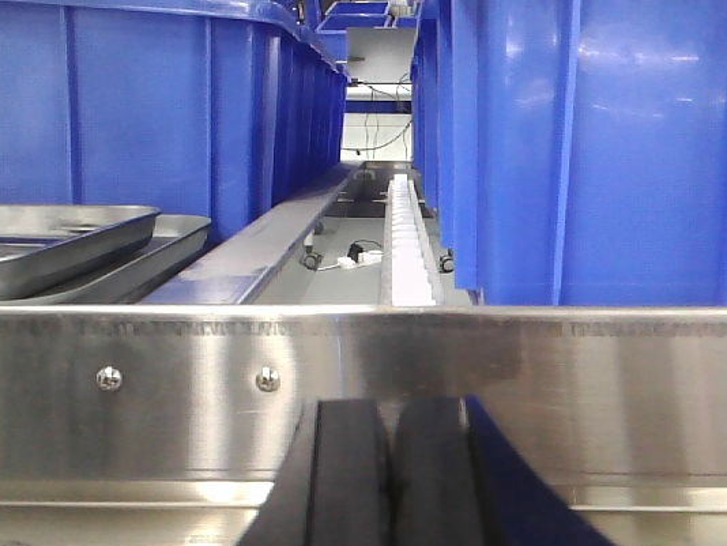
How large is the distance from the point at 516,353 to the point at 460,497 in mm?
155

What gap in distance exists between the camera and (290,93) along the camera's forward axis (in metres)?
0.56

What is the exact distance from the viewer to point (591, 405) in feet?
0.77

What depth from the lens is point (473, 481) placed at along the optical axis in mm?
87

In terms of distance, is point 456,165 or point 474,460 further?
point 456,165

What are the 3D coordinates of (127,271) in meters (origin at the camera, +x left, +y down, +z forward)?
(0.111, -0.001, 0.322)

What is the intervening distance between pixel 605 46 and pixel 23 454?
0.826ft

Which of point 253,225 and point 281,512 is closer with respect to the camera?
point 281,512

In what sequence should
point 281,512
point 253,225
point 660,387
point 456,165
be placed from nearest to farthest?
point 281,512 < point 660,387 < point 456,165 < point 253,225

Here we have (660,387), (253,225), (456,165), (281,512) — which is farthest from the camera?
(253,225)

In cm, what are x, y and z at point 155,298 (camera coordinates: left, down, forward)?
(8.6, 1.1, 28.3)

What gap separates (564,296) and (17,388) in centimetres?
20.4

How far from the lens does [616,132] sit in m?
0.25

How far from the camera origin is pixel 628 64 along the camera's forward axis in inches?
9.56

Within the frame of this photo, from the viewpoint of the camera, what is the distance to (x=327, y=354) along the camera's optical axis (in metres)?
0.24

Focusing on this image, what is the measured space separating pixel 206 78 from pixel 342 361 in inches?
11.87

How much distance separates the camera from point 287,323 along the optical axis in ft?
0.78

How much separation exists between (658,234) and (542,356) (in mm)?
71

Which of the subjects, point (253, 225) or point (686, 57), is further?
point (253, 225)

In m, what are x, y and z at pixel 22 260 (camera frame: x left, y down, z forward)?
(0.151, -0.006, 0.305)

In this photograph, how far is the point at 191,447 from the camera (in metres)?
0.24

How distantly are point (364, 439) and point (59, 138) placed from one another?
1.501 ft

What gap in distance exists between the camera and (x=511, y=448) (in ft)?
0.31
